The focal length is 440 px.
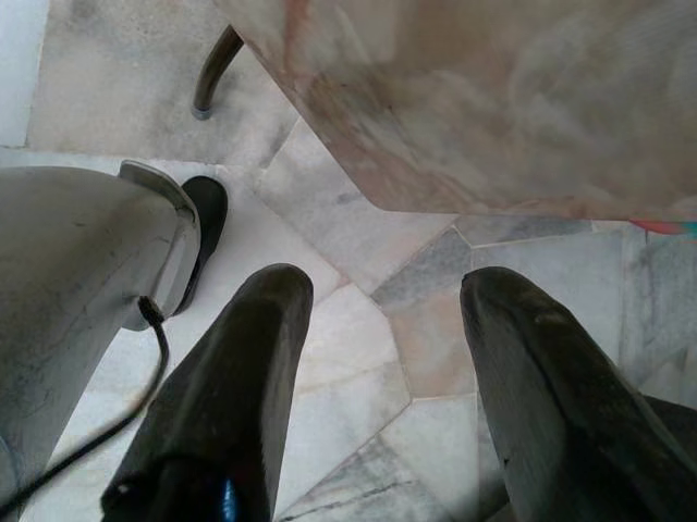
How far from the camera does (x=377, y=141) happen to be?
0.253 m

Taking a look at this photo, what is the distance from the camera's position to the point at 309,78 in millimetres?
256

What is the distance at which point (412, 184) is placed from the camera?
269mm

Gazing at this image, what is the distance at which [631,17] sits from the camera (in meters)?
0.087

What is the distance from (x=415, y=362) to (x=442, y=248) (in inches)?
7.45

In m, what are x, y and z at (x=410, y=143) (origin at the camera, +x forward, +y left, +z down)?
(0.221, -0.032, -0.058)

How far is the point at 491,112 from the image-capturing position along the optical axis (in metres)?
0.153

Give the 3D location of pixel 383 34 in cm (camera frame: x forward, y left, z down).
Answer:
(16.2, -1.4, -8.4)

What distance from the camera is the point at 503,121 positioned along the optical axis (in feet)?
0.496

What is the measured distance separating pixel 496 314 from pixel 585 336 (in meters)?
0.019

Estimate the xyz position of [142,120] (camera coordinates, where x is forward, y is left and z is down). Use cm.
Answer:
(54.9, 26.2, -17.5)

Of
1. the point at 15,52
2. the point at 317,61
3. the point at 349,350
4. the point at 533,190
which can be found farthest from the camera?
the point at 349,350

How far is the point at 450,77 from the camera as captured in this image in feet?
0.507

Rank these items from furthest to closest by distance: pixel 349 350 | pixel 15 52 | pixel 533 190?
pixel 349 350, pixel 15 52, pixel 533 190

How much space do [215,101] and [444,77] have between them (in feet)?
1.571

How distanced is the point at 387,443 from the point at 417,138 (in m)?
0.618

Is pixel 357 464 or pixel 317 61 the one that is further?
pixel 357 464

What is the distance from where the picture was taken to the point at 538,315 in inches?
2.97

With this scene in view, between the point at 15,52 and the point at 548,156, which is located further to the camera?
the point at 15,52

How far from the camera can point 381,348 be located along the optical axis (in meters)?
0.679

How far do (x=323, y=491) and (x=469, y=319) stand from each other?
695mm

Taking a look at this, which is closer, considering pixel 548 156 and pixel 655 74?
pixel 655 74

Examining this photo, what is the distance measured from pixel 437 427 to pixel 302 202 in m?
0.439
